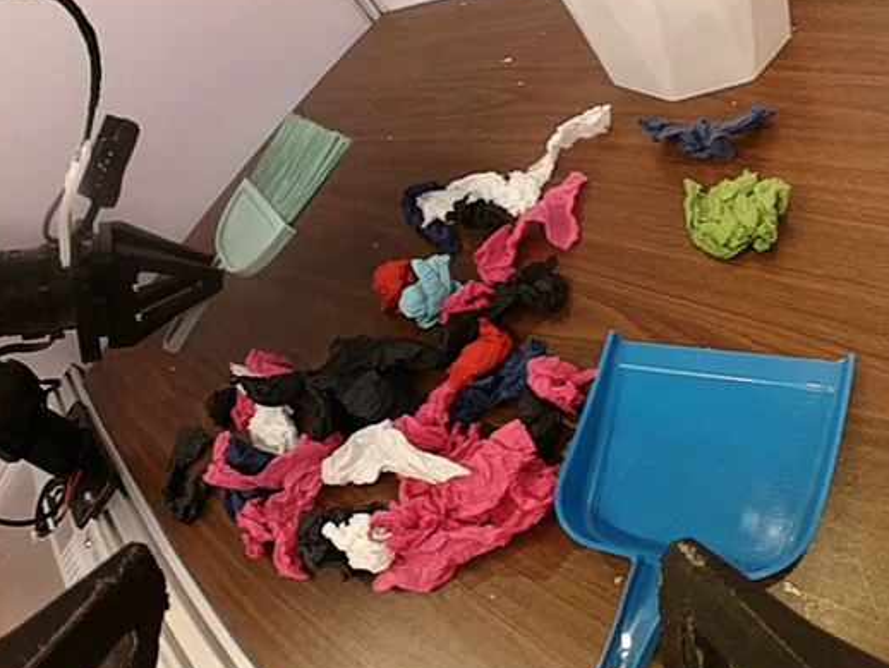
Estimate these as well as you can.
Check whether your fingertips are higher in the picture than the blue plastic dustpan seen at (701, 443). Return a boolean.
False
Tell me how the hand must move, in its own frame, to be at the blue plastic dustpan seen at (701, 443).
13.4 cm right, then 7.7 cm down, then 12.2 cm forward
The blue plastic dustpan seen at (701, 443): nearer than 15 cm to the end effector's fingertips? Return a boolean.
False
